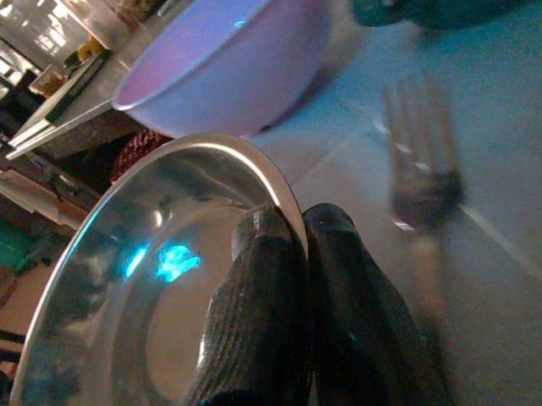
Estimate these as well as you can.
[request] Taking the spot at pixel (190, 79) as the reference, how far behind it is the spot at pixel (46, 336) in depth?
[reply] About 2.8 centimetres
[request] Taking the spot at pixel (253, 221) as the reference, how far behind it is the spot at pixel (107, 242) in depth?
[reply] About 9.0 centimetres
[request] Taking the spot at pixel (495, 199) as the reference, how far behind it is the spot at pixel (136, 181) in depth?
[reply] About 6.8 centimetres
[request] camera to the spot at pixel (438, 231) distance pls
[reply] About 9.8 centimetres
